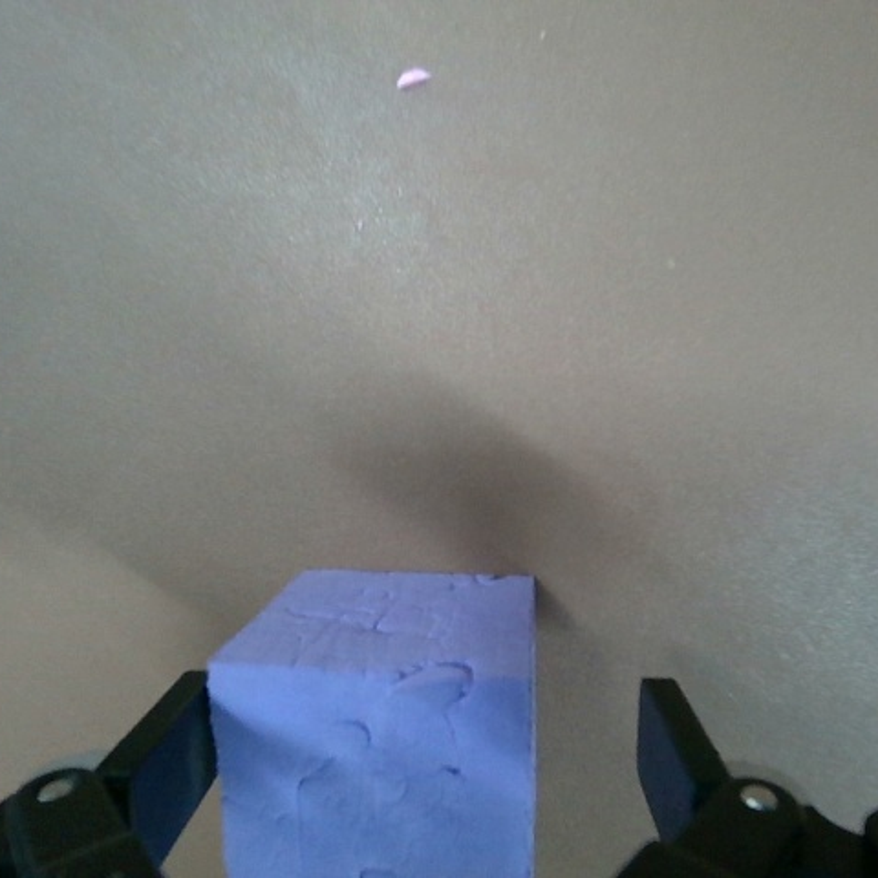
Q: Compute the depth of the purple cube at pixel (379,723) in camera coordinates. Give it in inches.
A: 5.2 inches.
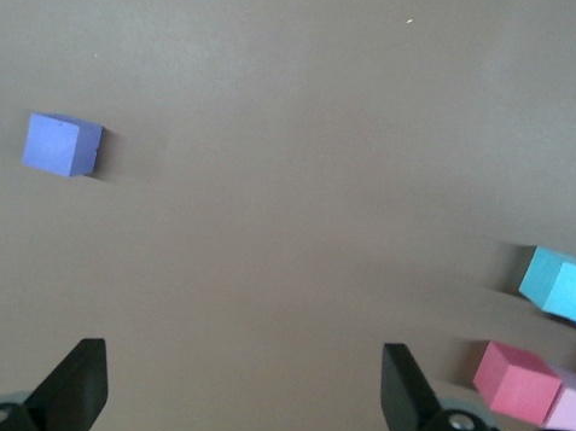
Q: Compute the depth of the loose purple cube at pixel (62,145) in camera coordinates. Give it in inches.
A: 20.6 inches.
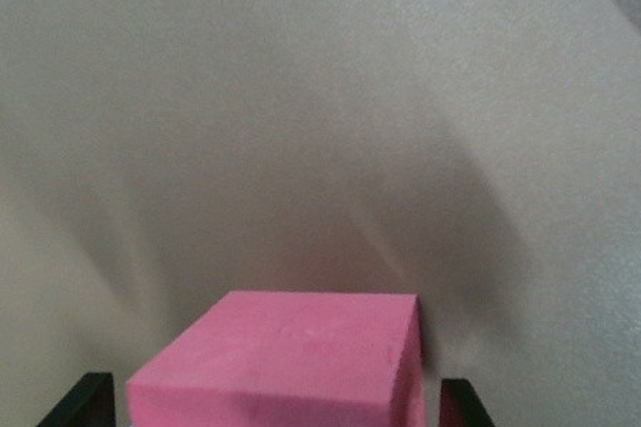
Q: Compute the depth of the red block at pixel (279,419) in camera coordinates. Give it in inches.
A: 4.5 inches.
